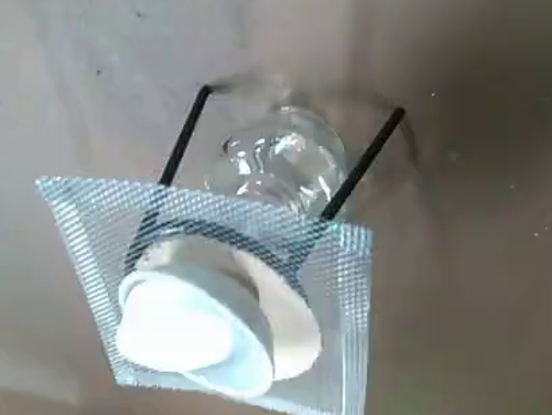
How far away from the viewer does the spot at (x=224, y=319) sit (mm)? 187 millimeters.
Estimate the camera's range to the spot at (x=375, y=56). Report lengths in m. 0.262 meters.
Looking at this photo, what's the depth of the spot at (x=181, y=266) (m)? 0.192 meters.
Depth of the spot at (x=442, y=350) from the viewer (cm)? 37.1 centimeters.
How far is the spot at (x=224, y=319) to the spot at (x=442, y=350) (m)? 0.241 meters.
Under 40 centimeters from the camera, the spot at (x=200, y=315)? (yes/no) Yes.
